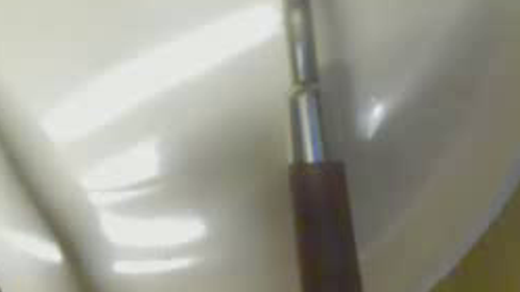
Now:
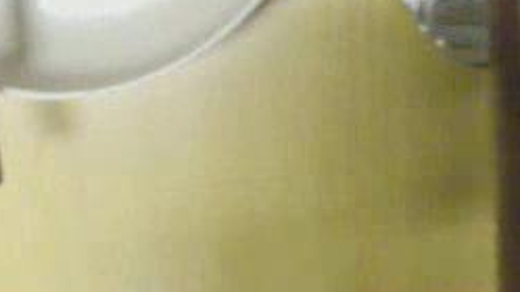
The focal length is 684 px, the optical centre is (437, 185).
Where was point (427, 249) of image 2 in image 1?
out of view
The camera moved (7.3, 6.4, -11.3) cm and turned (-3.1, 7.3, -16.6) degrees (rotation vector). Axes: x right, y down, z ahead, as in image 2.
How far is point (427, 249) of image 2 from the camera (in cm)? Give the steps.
Same point in image 1: out of view, so can't triangulate
Depth by eye ≈ 33.0 cm
